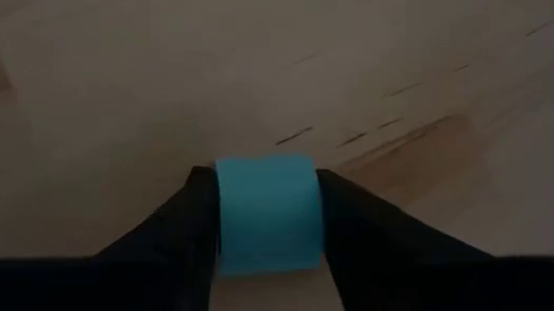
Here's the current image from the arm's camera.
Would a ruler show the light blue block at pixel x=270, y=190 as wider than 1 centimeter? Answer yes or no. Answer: yes
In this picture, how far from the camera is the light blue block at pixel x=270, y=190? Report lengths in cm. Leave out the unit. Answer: 9.3
